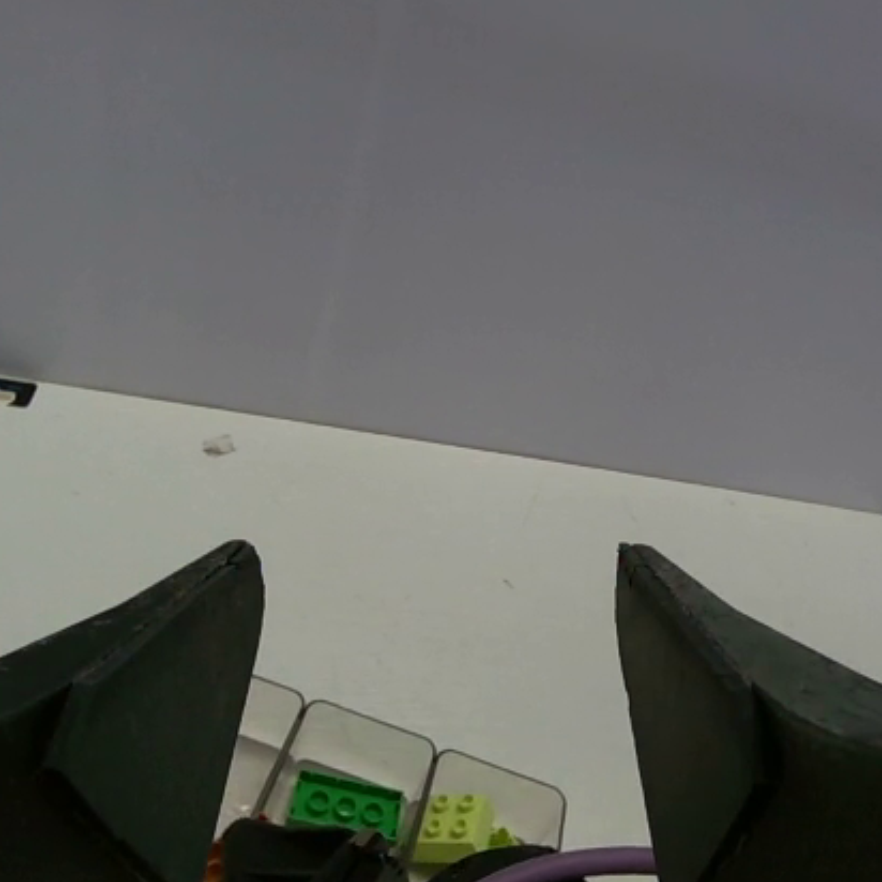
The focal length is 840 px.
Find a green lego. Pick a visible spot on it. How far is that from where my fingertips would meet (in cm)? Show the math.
Where the fingertips would meet: at (435, 563), depth ≈ 14.9 cm
Green lego: at (326, 801), depth ≈ 48.1 cm
Forward = object depth - fingertip depth = 48.1 - 14.9 = 33.2 cm
Right of the fingertips ≈ -7.5 cm
Down from the fingertips ≈ 17.5 cm
Straight-line distance = √(forward² + right² + down²) = √(33.2² + (-7.5)² + 17.5²) = 38.3 cm
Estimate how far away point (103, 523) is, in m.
0.60
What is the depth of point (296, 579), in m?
0.62
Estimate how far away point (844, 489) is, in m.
0.90
